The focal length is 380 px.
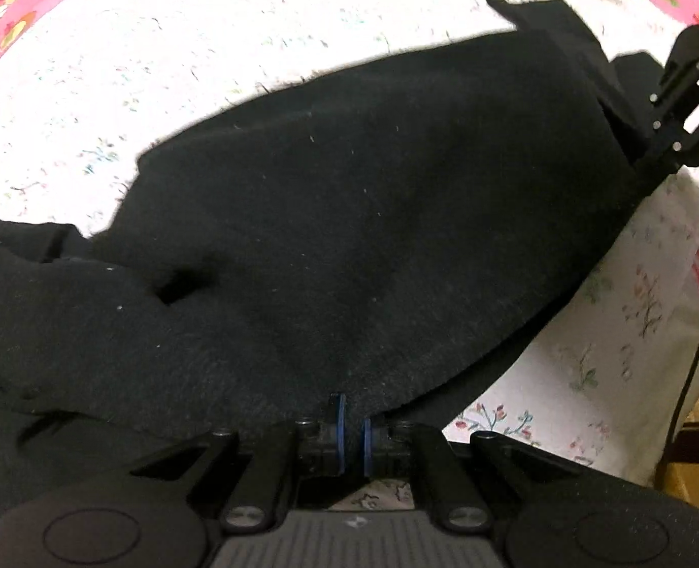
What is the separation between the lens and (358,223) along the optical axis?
6.65 inches

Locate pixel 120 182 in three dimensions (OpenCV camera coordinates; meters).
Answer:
(-0.139, -0.065, 0.194)

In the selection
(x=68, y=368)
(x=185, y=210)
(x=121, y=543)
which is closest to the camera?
(x=121, y=543)

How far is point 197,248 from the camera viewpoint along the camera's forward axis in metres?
0.17

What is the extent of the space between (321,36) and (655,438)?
36.6cm

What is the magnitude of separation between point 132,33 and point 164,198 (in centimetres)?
22.5

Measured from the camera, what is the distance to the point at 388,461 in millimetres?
92

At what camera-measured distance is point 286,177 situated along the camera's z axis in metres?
0.18

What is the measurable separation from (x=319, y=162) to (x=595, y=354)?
18.5 centimetres

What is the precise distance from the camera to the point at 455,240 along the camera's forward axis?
171mm

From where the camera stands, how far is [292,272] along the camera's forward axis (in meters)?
0.16

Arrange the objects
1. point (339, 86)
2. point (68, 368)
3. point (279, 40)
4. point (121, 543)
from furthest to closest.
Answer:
point (279, 40)
point (339, 86)
point (68, 368)
point (121, 543)

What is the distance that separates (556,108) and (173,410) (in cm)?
26.3

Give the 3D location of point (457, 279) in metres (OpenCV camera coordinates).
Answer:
(0.048, -0.003, 0.165)

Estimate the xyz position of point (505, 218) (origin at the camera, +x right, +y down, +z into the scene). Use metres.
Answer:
(0.078, -0.034, 0.176)

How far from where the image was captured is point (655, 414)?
169mm

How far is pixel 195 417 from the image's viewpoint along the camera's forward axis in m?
0.13

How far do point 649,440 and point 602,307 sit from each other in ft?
0.30

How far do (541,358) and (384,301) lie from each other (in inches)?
3.63

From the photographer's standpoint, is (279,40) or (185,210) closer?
(185,210)

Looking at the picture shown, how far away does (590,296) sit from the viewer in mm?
191

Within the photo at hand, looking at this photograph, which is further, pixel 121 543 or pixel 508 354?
pixel 508 354

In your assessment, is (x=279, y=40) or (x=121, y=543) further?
(x=279, y=40)
